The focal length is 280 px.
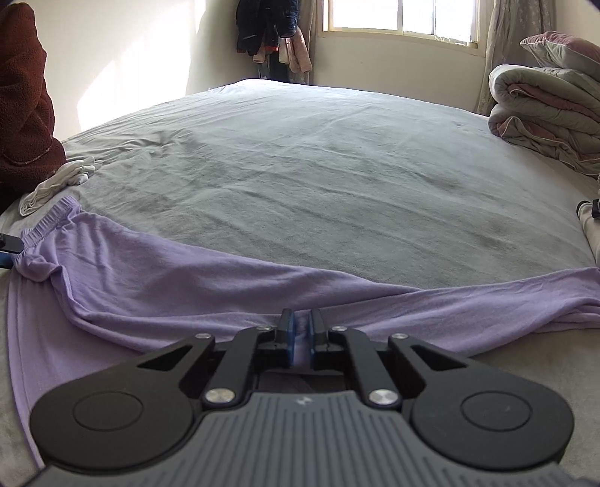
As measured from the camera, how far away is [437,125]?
0.668 meters

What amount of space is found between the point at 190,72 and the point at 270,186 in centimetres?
217.1

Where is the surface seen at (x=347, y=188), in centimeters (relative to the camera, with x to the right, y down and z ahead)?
(5.3, -7.0, 31.9)

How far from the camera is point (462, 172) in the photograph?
1.245ft

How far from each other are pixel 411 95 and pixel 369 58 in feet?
1.629

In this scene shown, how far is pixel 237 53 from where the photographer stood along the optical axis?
2079mm

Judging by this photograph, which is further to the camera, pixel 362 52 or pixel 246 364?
pixel 362 52

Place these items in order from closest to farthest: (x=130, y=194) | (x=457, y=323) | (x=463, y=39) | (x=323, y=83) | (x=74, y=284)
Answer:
1. (x=457, y=323)
2. (x=74, y=284)
3. (x=130, y=194)
4. (x=463, y=39)
5. (x=323, y=83)

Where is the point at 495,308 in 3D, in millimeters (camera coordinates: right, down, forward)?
(130, 40, 152)

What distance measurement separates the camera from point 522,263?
20.9 cm

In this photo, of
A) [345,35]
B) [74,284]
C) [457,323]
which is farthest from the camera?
[345,35]

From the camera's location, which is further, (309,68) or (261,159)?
(309,68)

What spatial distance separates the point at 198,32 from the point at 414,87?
185.1cm

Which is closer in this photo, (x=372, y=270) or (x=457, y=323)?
(x=457, y=323)

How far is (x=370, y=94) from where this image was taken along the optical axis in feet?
3.780

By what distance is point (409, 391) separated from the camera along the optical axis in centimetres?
6.4

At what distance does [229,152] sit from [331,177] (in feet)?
0.629

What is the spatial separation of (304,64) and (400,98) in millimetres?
1487

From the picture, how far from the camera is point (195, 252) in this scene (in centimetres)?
20.8

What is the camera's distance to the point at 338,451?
4.0cm

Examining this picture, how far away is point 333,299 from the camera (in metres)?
0.161

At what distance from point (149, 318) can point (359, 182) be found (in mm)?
278

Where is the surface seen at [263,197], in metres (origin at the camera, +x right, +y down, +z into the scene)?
(-0.042, -0.057, 0.301)
